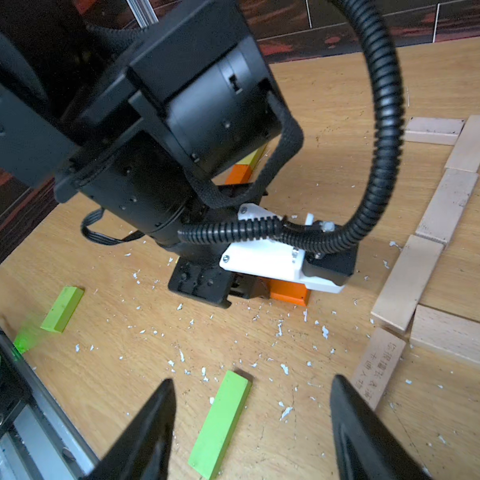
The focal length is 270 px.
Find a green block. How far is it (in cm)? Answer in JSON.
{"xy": [208, 451], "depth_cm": 22.7}
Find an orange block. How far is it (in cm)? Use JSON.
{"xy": [291, 292], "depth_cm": 27.5}
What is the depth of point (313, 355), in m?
0.251
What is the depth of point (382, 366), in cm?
21.6
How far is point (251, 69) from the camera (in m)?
0.120
